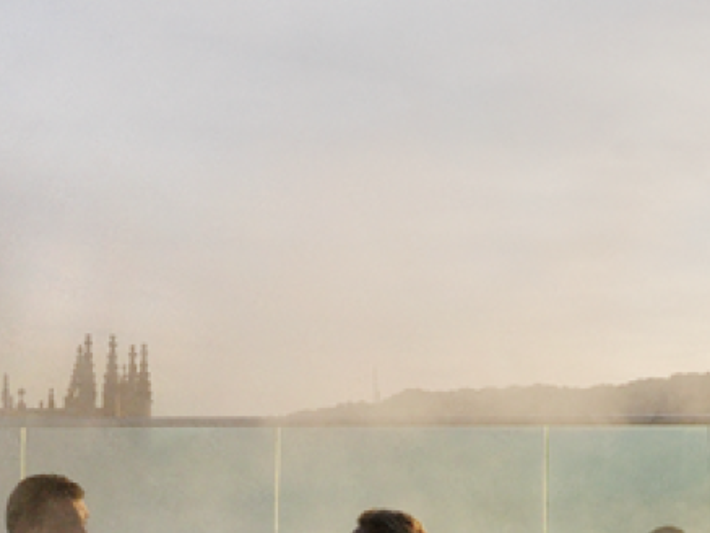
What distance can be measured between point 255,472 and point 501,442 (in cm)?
144

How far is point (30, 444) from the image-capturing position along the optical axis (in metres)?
9.84

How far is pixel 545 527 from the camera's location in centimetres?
966

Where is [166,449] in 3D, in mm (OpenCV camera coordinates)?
(-1088, 1055, 9748)

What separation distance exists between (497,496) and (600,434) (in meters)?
0.72

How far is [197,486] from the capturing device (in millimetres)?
9735

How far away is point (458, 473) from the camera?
966 cm

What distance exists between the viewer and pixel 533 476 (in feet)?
32.1

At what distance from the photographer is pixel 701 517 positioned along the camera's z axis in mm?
9468

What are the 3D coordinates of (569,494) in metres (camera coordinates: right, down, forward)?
(1.23, 1.31, 9.72)

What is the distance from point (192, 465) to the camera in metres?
9.75

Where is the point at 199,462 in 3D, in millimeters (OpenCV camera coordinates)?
(-904, 1135, 9787)

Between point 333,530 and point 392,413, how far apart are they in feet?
2.59

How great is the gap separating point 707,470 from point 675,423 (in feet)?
1.18

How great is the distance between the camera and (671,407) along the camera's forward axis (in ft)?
34.4

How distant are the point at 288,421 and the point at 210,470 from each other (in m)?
0.54

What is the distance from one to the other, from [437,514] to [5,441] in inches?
101

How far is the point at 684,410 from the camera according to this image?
10.1 metres
